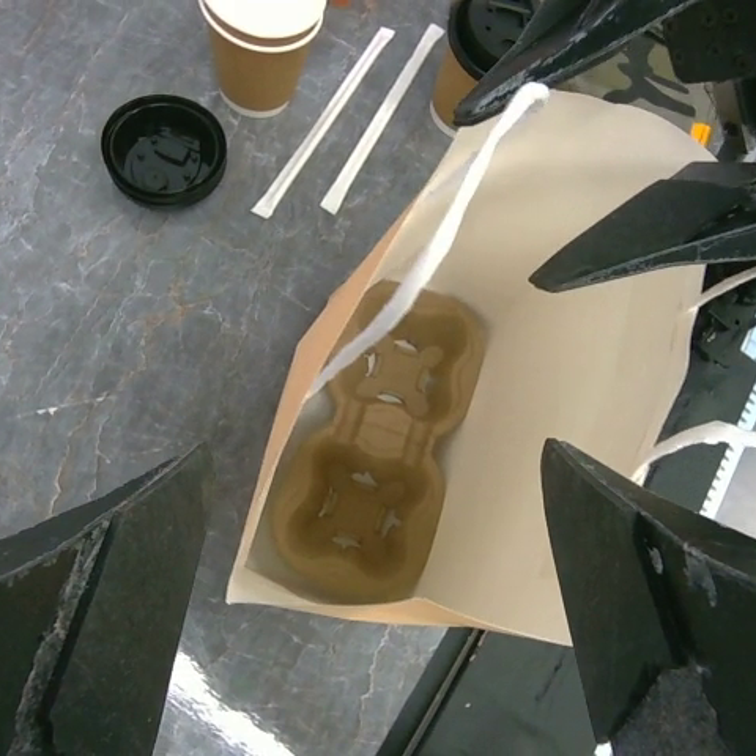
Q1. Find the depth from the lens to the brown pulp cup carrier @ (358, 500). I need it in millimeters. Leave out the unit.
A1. 446

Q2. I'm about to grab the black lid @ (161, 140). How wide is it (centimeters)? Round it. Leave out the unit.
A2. 9

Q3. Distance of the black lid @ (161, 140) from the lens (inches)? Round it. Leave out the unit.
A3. 19

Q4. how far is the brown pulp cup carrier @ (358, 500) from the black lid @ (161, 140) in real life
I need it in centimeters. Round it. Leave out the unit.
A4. 31

